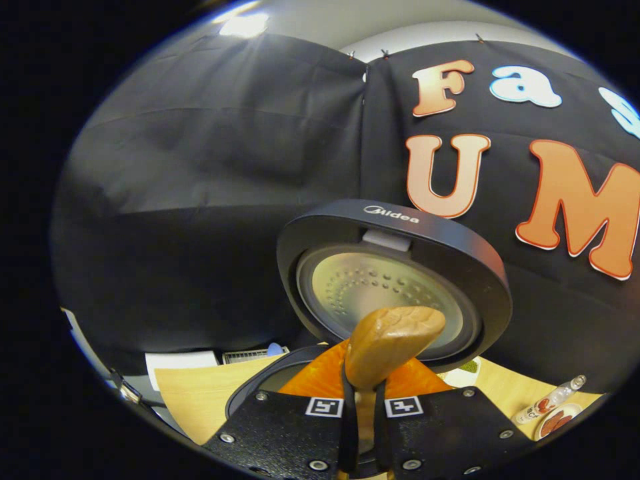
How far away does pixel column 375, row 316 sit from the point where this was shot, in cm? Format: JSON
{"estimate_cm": 8.3}
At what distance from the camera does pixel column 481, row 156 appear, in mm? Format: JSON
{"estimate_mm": 412}
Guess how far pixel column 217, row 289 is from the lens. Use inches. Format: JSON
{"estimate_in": 30.3}
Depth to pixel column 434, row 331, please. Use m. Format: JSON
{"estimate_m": 0.069}
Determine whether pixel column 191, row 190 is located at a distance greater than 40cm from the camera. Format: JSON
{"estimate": true}
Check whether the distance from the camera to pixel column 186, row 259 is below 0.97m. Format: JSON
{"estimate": true}
